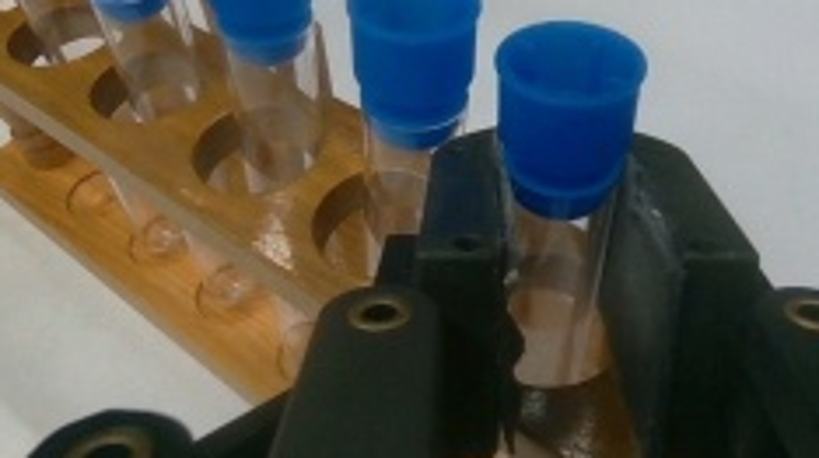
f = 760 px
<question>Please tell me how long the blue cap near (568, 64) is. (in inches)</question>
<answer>About 0.8 inches</answer>
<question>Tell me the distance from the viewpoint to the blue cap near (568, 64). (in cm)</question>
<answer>About 8.1 centimetres</answer>
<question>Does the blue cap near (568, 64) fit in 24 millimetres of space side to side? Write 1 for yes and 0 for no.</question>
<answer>1</answer>
